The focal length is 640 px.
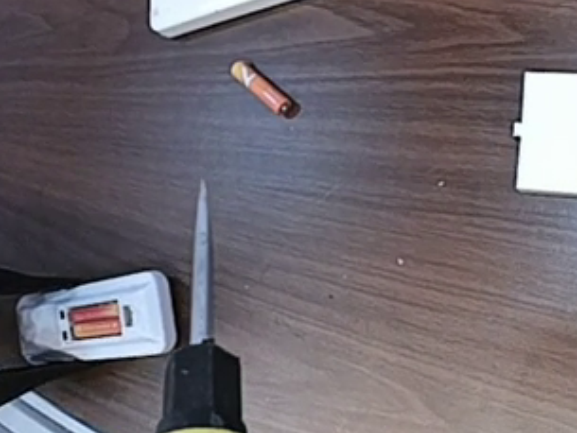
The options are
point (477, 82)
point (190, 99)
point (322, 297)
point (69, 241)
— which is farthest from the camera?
point (69, 241)

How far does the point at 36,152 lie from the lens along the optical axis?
1.494 ft

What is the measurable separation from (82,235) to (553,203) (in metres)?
0.298

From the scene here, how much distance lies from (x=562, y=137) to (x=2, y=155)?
0.408 m

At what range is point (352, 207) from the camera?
0.329 meters

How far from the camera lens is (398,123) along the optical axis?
0.322 meters

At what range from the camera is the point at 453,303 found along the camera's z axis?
298mm

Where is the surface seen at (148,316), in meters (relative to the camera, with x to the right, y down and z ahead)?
(-0.079, 0.058, 0.359)

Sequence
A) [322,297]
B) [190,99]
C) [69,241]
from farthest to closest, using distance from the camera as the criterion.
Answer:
[69,241]
[190,99]
[322,297]

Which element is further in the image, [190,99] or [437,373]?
[190,99]

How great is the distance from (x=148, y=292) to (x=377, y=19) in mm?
198

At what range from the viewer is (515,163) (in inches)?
11.45

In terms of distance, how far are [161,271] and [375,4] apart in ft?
0.654

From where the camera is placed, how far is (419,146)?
12.39 inches

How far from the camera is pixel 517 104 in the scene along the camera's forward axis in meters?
0.292

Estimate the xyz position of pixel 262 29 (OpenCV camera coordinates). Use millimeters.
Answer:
(-14, -110, 368)

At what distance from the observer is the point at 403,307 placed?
1.017 ft

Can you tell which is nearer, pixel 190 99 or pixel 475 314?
pixel 475 314

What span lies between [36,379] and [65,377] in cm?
5.1

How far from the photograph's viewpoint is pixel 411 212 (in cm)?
31.3

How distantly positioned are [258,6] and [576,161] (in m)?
0.199

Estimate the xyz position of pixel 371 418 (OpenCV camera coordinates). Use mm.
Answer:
(43, 101, 311)

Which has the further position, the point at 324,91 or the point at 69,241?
the point at 69,241
